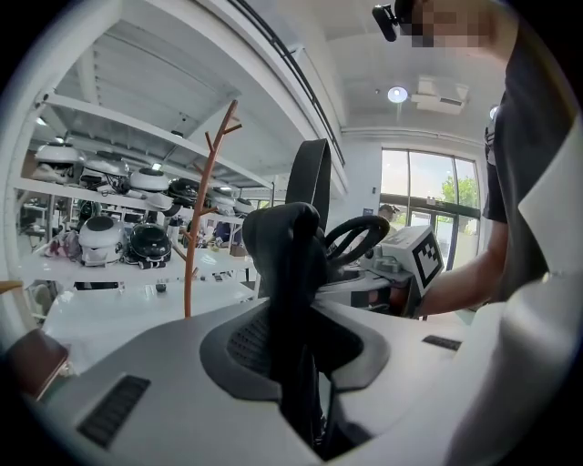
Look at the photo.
**Question:** Does the gap between the lens and point (178, 155) exceed 2 m?
**Answer:** no

**Question:** In terms of depth, which comes first from the camera: the padded black strap located at (284, 251) or point (346, 215)?
**Answer:** the padded black strap located at (284, 251)

**Question:** In this image, which is closer: point (201, 291) or point (376, 116)?
**Answer:** point (201, 291)

**Question:** Point (241, 121) is less than 0.8 m from camera, true?
**Answer:** no

